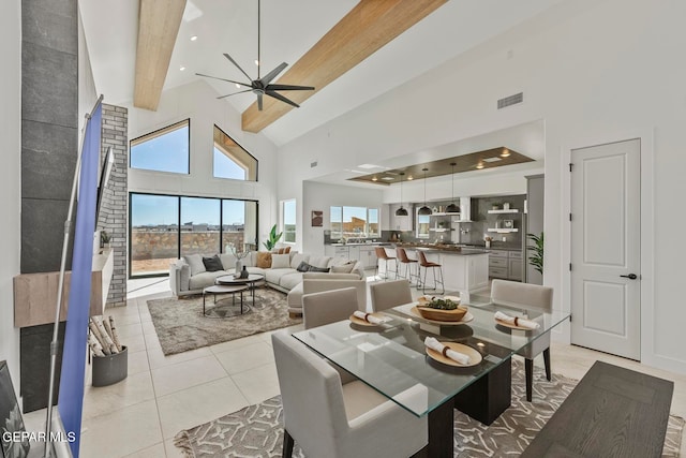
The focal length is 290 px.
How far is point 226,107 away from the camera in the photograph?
8.36 m

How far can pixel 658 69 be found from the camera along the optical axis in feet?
9.61

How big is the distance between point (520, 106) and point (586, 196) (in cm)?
142

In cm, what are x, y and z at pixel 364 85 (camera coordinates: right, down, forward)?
(42, -277, 566)

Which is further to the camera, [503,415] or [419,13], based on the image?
[419,13]

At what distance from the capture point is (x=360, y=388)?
179 centimetres

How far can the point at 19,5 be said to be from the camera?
211 cm

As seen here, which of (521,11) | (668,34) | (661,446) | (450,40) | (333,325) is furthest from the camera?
(450,40)

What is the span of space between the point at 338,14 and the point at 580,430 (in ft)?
16.8

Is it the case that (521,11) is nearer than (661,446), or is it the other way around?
(661,446)

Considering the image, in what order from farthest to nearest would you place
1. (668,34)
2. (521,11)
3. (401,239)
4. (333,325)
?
(401,239) → (521,11) → (668,34) → (333,325)

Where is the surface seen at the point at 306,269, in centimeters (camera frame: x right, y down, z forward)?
(-77, 85, 614)

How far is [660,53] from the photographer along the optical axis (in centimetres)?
291

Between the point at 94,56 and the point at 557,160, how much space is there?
6.74 m

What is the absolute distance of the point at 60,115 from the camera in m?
2.37

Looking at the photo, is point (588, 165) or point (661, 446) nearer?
point (661, 446)

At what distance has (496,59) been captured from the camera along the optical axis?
414 cm

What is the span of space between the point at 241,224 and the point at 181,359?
593 centimetres

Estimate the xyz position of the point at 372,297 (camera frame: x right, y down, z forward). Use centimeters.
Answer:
(28, 66, 281)

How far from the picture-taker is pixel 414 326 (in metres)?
2.14

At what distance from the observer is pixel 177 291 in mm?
5746

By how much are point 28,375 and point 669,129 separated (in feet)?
19.8

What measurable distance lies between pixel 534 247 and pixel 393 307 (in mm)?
3460
